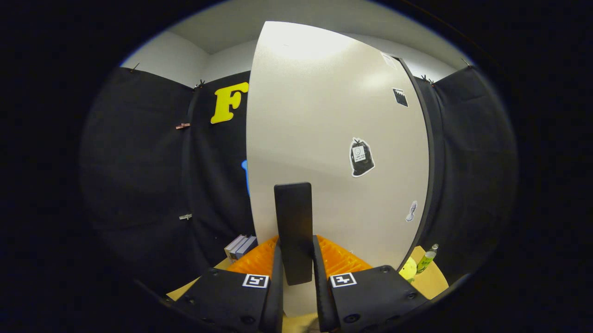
[request] Given the dark upright handle located at x=293, y=208 and point x=335, y=96, return the one closer to the camera.
A: the dark upright handle located at x=293, y=208 B: point x=335, y=96
[reply] A: the dark upright handle located at x=293, y=208
[request] Given point x=289, y=167 and point x=179, y=119, return the one closer to the camera.
A: point x=179, y=119 B: point x=289, y=167
[reply] B: point x=289, y=167
[request] Given point x=266, y=278 and point x=190, y=91, return the one closer to the camera.
A: point x=190, y=91 B: point x=266, y=278
[reply] B: point x=266, y=278
[request] Given point x=204, y=131 and point x=311, y=161, return the one closer to the camera.
A: point x=204, y=131 B: point x=311, y=161
[reply] B: point x=311, y=161
[request] What is the distance between the dark upright handle located at x=293, y=208 and point x=311, y=161, measured point to point?
A: 332 millimetres B: 112 millimetres C: 65 millimetres D: 193 millimetres
[reply] C: 65 millimetres
[request] dist point x=204, y=131 to point x=335, y=96?
A: 1674 millimetres B: 901 millimetres
[reply] B: 901 millimetres
[request] If you stretched a string from point x=289, y=167 straight to point x=190, y=91, how long would it be?
A: 608 millimetres B: 302 millimetres C: 1226 millimetres
[reply] C: 1226 millimetres
[request] What is the direct line distance between point x=179, y=119 and point x=266, y=278?
A: 2412 millimetres B: 1123 millimetres C: 11122 millimetres D: 5180 millimetres
[reply] B: 1123 millimetres
